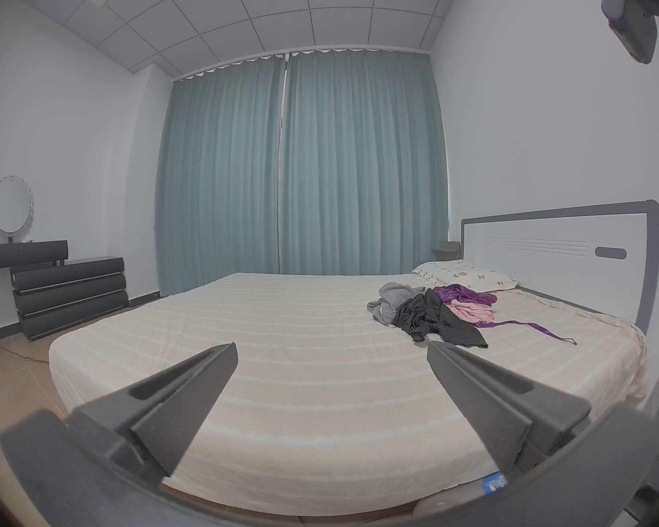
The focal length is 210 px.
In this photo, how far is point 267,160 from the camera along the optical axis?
188.4 centimetres

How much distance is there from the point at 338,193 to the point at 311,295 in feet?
3.790

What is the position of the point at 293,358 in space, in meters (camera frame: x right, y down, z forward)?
(-0.097, 0.258, 0.534)

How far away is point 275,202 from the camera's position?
1943mm

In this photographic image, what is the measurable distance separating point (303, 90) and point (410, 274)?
2.133m

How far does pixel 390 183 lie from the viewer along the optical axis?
1860mm

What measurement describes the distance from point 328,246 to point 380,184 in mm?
784

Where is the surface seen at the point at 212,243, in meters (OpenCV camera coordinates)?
(-1.250, -0.198, 2.043)

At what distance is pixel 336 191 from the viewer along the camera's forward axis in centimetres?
189.9

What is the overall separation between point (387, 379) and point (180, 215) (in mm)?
2545

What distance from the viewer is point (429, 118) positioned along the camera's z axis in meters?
1.719

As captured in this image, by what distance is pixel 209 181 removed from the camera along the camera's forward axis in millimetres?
1947

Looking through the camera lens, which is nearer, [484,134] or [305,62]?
[484,134]

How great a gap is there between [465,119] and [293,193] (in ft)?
5.647

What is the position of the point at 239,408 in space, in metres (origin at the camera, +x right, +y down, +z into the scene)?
(-0.175, 0.286, 0.345)

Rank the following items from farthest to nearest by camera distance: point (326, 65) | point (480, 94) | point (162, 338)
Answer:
point (326, 65), point (480, 94), point (162, 338)

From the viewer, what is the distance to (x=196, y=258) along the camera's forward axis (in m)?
2.082

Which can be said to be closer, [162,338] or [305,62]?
[162,338]

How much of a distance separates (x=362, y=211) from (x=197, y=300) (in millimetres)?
1537

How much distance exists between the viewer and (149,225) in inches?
78.12

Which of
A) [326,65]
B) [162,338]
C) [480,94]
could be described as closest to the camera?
[162,338]

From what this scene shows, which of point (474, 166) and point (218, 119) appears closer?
point (474, 166)

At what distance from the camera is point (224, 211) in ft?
6.504
